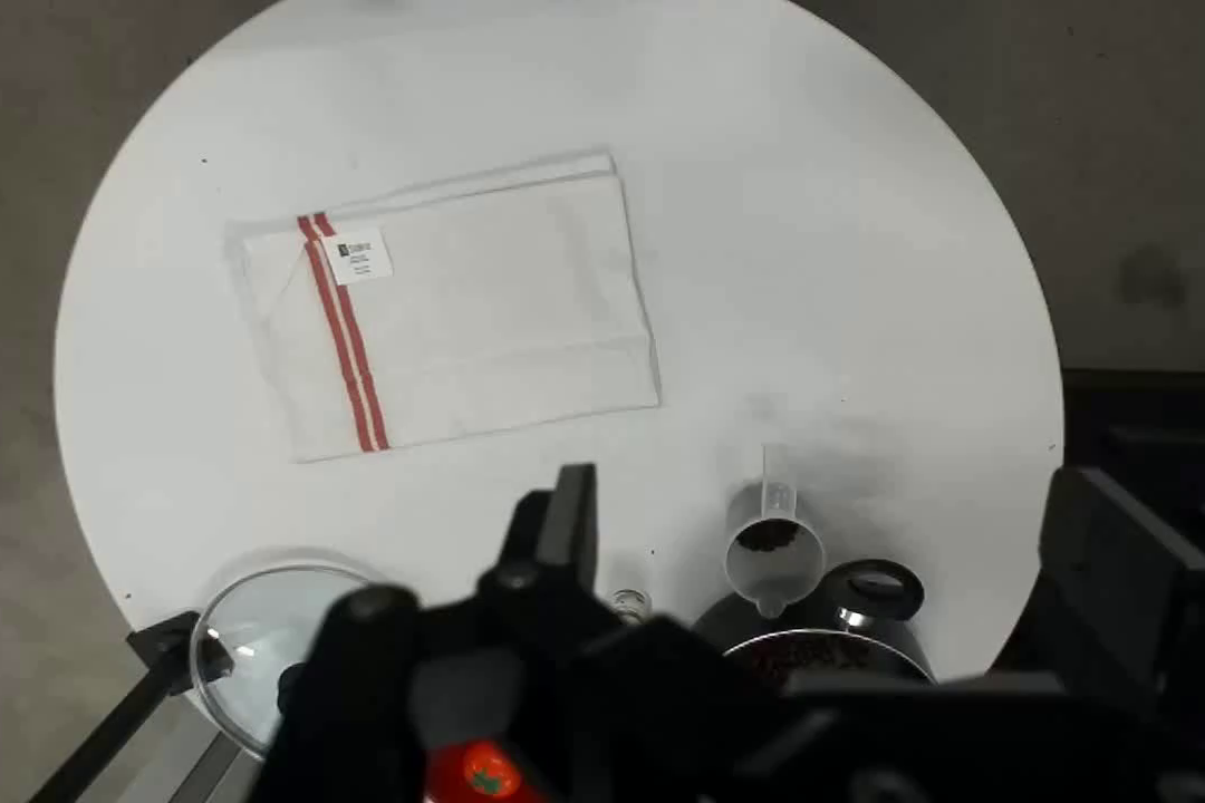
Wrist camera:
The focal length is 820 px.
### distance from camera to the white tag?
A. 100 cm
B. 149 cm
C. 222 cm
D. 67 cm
D

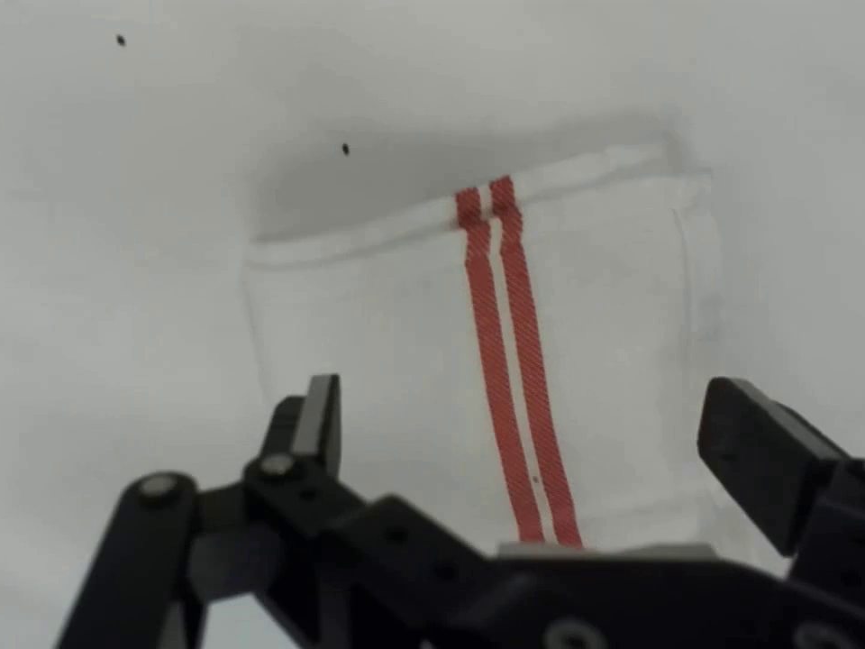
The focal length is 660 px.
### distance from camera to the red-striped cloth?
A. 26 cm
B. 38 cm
A

